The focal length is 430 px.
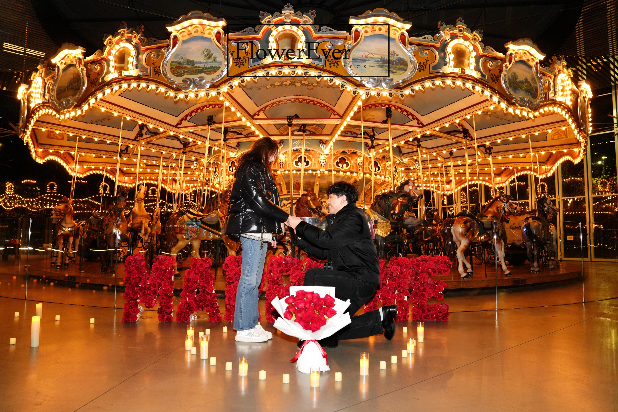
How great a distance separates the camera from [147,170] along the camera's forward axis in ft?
54.1

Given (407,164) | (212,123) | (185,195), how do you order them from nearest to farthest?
(212,123) < (407,164) < (185,195)

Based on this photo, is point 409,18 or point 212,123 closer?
point 212,123

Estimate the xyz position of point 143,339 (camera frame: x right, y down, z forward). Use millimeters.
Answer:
(-1454, 1172, 3799)

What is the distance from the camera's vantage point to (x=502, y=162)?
47.2ft

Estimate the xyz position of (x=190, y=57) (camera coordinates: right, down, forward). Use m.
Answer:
(-1.78, -2.23, 6.50)

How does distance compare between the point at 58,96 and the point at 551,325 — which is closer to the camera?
the point at 551,325

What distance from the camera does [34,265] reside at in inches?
291

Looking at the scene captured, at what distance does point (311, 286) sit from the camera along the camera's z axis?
296 centimetres

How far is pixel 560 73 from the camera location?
782cm

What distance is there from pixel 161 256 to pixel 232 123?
570 cm

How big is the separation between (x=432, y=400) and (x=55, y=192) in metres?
20.5

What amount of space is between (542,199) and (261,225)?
29.8ft

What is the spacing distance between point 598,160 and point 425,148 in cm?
868

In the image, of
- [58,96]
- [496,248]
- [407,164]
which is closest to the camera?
[496,248]

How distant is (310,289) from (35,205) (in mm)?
19041

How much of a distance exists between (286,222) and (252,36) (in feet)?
13.0

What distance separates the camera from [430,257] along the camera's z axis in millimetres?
4820

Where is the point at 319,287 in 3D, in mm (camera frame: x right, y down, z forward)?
(67, 536, 2828)

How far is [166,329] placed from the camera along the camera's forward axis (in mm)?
4219

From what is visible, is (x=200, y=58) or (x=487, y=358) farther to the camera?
(x=200, y=58)

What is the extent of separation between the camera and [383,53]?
636 centimetres

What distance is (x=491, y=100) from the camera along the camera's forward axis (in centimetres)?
746
